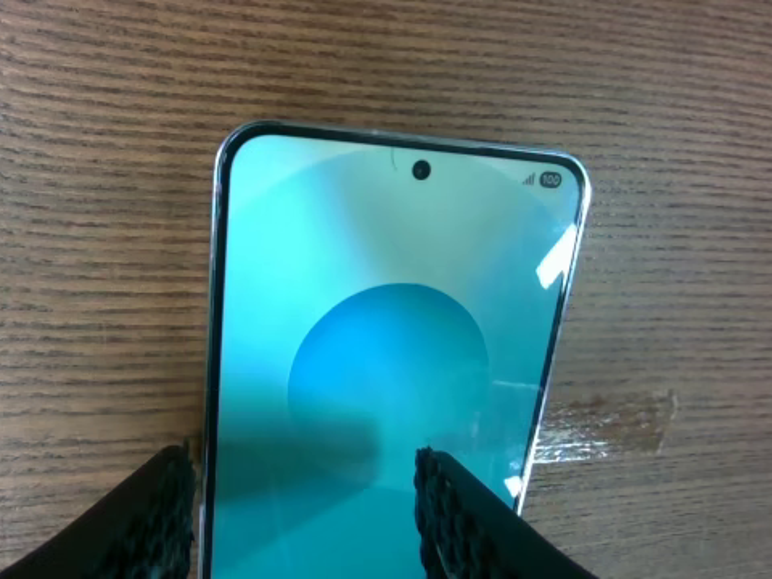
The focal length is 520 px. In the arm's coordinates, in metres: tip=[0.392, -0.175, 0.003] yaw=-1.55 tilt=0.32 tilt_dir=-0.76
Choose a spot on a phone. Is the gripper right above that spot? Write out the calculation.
Phone: pixel (396, 238)
Where the gripper would land: (299, 454)
Gap right in the picture ≈ 0.018 m
Gap up in the picture ≈ 0.042 m
Picture right, in the arm's axes = (cos(yaw), sin(yaw)) = (cos(-1.55), sin(-1.55)) = (0.021, -1.000)
Picture up, in the arm's axes = (-sin(yaw), cos(yaw)) = (1.000, 0.021)
Move = gap right * picture right + gap up * picture up = 0.018 * (0.021, -1.000) + 0.042 * (1.000, 0.021) = (0.042, -0.017) m
New position = tip + move = (0.392, -0.175) + (0.042, -0.017) = (0.434, -0.192) m
Distance to move = sqrt(0.042^2 + (-0.017)^2) = 0.045 m
Lined up (within 0.02 m)? 0.045 >= 0.02, so no
